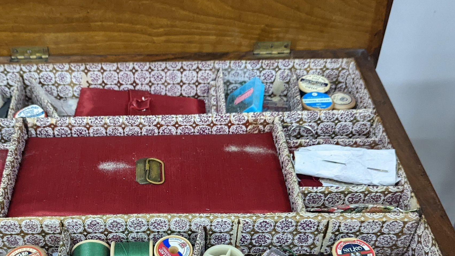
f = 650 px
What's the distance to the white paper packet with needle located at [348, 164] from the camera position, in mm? 448
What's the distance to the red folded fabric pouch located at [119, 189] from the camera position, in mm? 450
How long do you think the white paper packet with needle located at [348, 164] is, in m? 0.071
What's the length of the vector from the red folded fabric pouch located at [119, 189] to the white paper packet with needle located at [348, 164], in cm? 15.8
